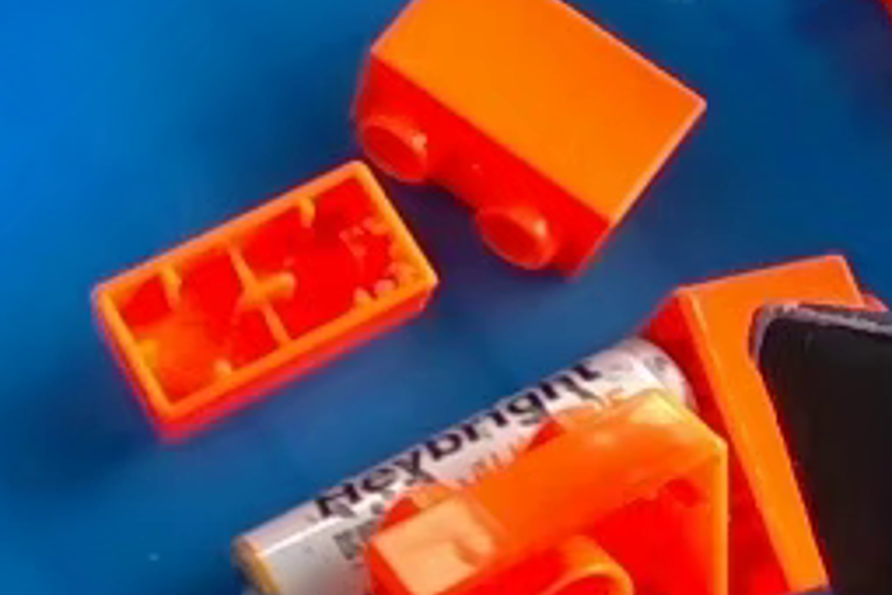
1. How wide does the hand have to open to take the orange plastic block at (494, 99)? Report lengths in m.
0.033
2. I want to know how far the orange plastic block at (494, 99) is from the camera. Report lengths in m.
0.156
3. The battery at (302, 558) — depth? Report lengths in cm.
13.9
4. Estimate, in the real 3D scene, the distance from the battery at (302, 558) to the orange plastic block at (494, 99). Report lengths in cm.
5.6
